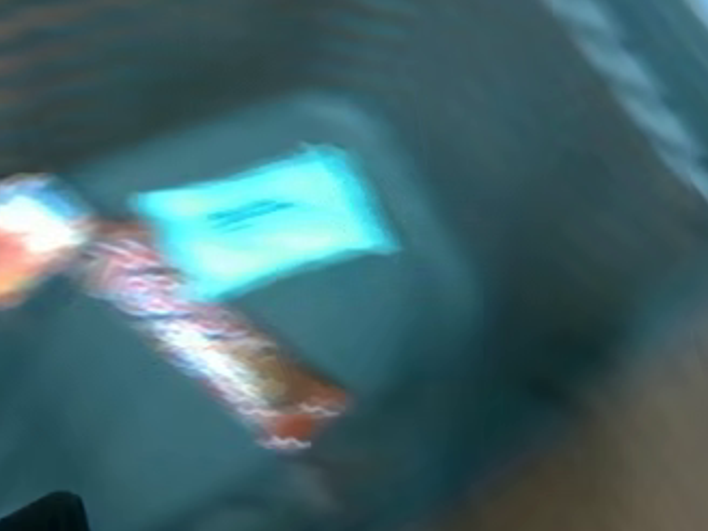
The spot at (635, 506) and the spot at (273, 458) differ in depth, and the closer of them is the spot at (273, 458).
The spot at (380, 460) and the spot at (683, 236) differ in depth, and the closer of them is the spot at (683, 236).
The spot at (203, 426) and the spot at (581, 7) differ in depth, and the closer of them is the spot at (581, 7).
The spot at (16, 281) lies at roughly 0.421 metres from the camera.
